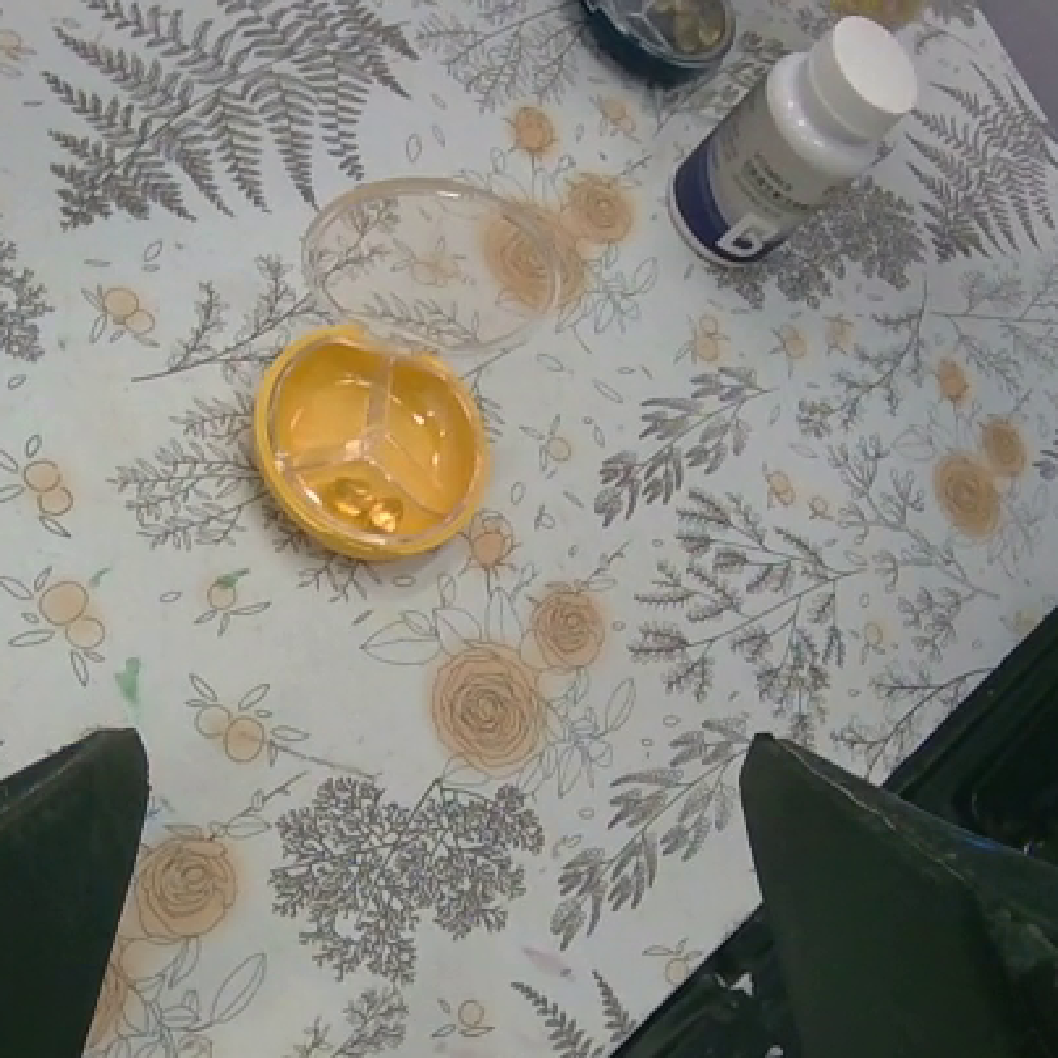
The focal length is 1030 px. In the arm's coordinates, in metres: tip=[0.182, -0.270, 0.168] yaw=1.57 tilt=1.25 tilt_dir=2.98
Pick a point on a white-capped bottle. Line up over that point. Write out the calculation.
White-capped bottle: at (789, 137)
Spot straight below the gripper: (205, 865)
Error right in the picture ~ 0.163 m
Error up in the picture ~ 0.251 m
Picture right, in the arm's axes = (cos(yaw), sin(yaw)) = (cos(1.57), sin(1.57)) = (0.001, 1.000)
Picture up, in the arm's axes = (-sin(yaw), cos(yaw)) = (-1.000, 0.001)
Move = error right * picture right + error up * picture up = 0.163 * (0.001, 1.000) + 0.251 * (-1.000, 0.001) = (-0.251, 0.163) m
New position = tip + move = (0.182, -0.270) + (-0.251, 0.163) = (-0.069, -0.107) m
Distance to move = sqrt((-0.251)**2 + 0.163**2) = 0.299 m
Lined up before moving (within 0.02 m)? 0.299 >= 0.02, so no
